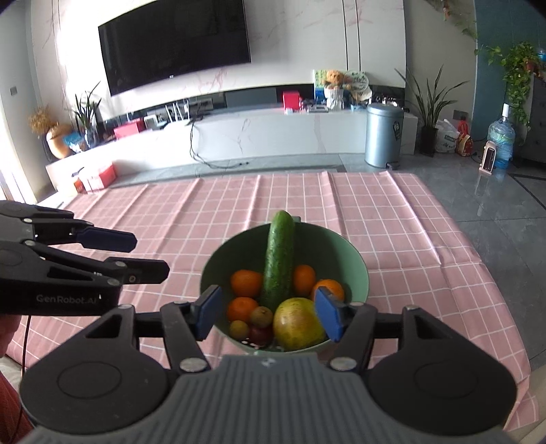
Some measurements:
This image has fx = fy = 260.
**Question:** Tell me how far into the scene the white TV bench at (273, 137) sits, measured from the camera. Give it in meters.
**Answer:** about 1.702 meters

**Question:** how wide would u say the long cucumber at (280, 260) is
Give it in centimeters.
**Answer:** about 3.7 centimeters

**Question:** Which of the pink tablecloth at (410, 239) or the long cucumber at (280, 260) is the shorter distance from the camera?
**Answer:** the long cucumber

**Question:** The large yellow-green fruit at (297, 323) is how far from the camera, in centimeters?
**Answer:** about 25.4 centimeters

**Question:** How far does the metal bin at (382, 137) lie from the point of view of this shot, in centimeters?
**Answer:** about 141.0 centimeters

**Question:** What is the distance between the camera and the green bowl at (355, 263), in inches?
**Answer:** about 11.9 inches

